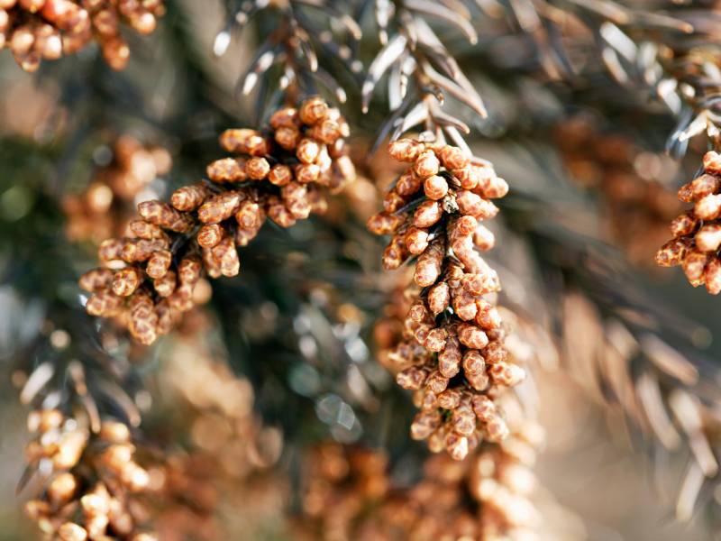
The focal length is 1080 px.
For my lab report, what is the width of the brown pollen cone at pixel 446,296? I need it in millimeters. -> ~11 millimeters
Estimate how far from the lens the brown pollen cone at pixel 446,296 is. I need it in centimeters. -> ~11.7 centimeters
